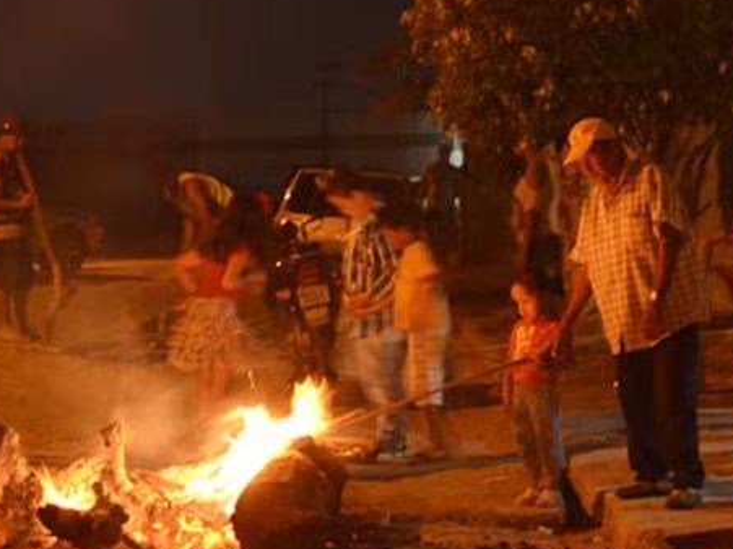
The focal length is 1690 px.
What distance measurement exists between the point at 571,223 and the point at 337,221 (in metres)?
4.59

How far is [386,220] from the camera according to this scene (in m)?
10.0

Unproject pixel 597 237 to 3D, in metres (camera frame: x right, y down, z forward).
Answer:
(1.16, -0.18, 8.52)

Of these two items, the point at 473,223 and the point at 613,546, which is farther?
the point at 473,223

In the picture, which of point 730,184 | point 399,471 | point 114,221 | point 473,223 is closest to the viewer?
point 399,471

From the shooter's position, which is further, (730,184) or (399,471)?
(730,184)

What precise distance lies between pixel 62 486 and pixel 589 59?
8.61 meters

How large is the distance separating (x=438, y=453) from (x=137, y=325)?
7.71 metres

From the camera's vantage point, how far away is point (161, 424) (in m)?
11.5

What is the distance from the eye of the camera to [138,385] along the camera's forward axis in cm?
1332

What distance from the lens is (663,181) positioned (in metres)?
8.19

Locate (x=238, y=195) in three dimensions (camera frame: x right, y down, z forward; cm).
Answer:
(-89, -55, 1179)

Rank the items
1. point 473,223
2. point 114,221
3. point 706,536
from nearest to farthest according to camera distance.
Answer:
1. point 706,536
2. point 473,223
3. point 114,221

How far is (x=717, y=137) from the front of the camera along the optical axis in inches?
672

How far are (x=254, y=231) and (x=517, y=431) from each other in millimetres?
2692

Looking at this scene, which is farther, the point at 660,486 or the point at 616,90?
the point at 616,90

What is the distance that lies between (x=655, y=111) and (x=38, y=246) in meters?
6.53

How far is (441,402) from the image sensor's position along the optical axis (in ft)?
35.4

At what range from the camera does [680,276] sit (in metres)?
8.18

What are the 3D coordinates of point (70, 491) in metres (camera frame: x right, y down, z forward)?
(-1.46, 1.07, 8.37)

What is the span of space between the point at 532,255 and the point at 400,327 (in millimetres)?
5550

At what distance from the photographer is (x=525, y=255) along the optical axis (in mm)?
15360

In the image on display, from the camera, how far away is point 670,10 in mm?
15616
